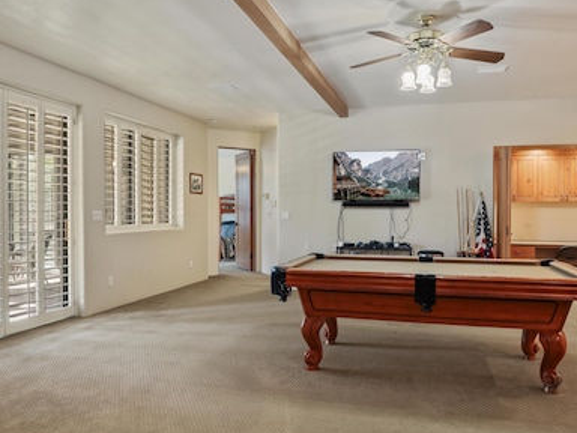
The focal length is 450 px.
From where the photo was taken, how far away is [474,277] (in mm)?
2655

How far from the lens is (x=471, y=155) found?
239 inches

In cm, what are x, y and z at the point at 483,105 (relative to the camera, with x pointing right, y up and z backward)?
(270, 153, -602)

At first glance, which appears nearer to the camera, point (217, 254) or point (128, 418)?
point (128, 418)

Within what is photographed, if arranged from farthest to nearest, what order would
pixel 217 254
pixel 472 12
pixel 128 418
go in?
pixel 217 254 > pixel 472 12 > pixel 128 418

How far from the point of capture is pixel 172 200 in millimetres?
6844

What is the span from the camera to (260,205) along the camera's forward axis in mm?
8550

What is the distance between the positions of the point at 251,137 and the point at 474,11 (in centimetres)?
555

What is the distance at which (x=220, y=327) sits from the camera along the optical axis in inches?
178

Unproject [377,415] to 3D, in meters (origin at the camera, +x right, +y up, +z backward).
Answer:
(0.52, -1.15, -2.55)

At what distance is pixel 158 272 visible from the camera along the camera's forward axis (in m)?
6.37

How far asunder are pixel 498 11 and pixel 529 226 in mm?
3963

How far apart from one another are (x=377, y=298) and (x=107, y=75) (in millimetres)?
3851

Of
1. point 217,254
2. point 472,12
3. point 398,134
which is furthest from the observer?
point 217,254

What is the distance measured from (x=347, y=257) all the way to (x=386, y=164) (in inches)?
110

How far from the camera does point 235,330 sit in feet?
14.4

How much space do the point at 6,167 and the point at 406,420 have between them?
3978 millimetres

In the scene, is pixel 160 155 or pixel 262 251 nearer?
pixel 160 155

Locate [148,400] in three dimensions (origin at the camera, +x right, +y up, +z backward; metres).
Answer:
(-0.86, -1.14, -2.81)

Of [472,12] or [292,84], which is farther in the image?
[292,84]

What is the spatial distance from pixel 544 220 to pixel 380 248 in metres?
2.45

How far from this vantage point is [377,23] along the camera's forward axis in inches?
138

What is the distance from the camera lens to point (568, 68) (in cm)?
454
